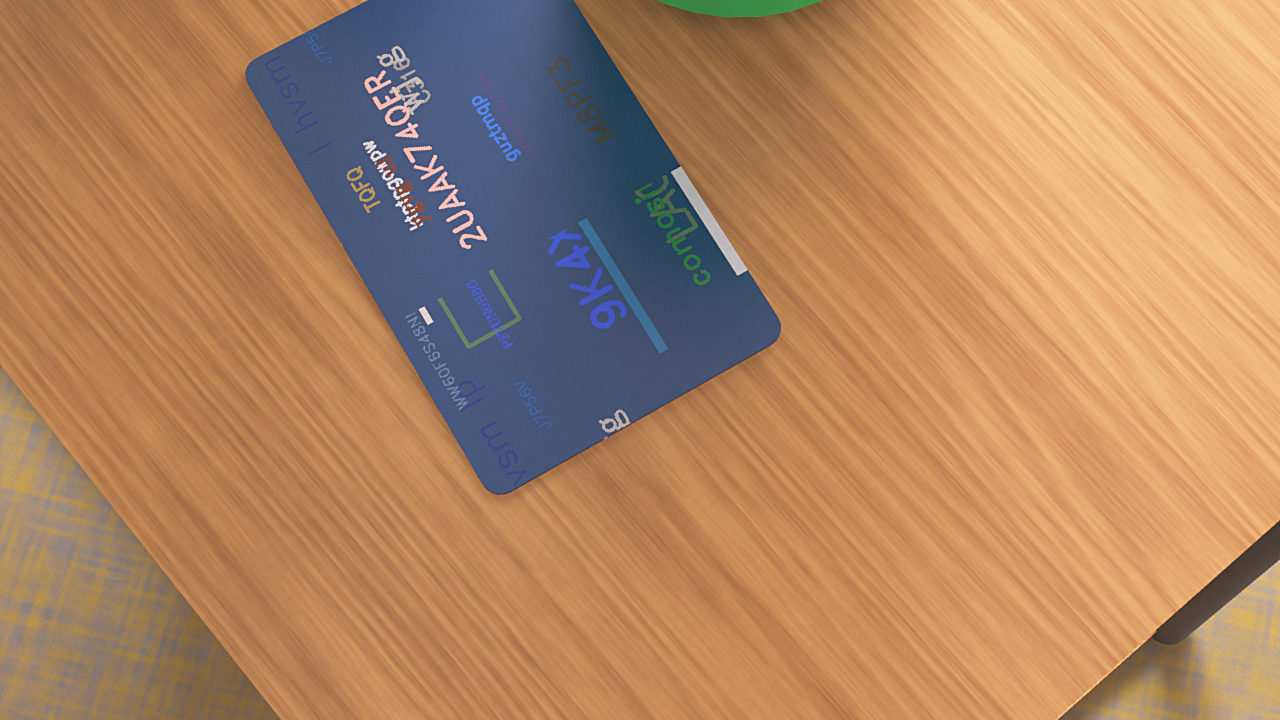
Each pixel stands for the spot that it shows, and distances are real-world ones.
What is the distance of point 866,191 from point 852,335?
25 mm

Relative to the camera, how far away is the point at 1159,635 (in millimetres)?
632

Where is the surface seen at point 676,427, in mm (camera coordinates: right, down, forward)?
(6, 11, 348)

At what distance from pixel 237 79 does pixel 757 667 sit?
0.13 metres

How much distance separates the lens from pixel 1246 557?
54.1 cm

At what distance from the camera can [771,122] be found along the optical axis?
0.36 meters

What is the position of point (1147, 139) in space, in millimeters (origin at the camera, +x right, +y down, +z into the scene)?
(83, -36, 363)

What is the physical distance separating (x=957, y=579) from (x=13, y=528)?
15.23 inches

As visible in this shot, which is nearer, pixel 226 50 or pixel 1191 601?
pixel 226 50

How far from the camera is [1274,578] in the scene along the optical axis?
0.64m

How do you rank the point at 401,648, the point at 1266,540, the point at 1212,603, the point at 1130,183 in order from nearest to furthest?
the point at 401,648, the point at 1130,183, the point at 1266,540, the point at 1212,603

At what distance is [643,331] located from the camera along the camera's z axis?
0.35 m

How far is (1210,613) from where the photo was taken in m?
0.60

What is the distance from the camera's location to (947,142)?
1.191 feet

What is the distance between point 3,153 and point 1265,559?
1.050ft

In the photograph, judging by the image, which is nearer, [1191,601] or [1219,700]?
[1191,601]

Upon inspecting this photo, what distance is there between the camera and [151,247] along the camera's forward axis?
357 millimetres

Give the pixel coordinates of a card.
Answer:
(512, 221)
